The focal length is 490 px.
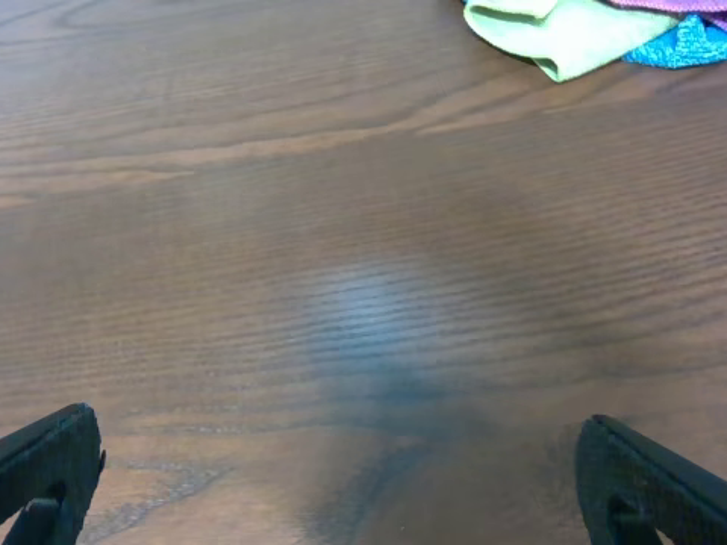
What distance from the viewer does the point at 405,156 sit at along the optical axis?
0.939 ft

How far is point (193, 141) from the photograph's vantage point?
0.32 m

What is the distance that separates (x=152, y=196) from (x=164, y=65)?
5.68 inches

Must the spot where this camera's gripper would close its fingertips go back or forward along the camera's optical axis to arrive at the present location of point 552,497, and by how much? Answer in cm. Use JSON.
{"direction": "forward", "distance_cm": 8.4}

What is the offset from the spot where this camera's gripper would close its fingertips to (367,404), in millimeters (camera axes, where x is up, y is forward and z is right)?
(-20, 110, 7)

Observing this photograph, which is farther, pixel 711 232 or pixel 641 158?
pixel 641 158

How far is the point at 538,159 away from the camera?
0.899 ft

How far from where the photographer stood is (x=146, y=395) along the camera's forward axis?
0.22 m

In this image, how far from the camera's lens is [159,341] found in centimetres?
23.1

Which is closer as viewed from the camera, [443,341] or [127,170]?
[443,341]

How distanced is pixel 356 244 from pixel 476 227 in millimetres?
61

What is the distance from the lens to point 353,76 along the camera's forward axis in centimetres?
33.6

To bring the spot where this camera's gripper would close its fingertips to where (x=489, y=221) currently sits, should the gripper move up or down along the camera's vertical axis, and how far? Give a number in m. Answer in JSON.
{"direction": "up", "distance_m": 0.060}

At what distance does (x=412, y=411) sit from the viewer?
0.20 metres

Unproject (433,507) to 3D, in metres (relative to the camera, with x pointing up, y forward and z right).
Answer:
(-0.086, 0.180, 0.025)

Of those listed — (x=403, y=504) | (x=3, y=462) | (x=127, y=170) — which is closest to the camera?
(x=3, y=462)

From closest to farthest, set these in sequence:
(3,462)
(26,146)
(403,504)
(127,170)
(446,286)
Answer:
(3,462) < (403,504) < (446,286) < (127,170) < (26,146)

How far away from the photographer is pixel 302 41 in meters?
0.37

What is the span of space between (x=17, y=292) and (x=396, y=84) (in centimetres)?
26.1

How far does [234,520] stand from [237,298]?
100 millimetres

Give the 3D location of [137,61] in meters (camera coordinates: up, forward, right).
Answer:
(0.169, 0.381, -0.181)

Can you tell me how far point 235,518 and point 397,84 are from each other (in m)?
0.27

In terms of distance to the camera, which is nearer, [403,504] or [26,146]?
[403,504]

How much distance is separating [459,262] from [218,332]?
120 mm

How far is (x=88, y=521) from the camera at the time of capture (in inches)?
7.38

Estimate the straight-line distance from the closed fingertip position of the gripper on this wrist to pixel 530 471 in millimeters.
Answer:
119

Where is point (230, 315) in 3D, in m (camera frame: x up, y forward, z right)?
(-0.021, 0.236, -0.065)
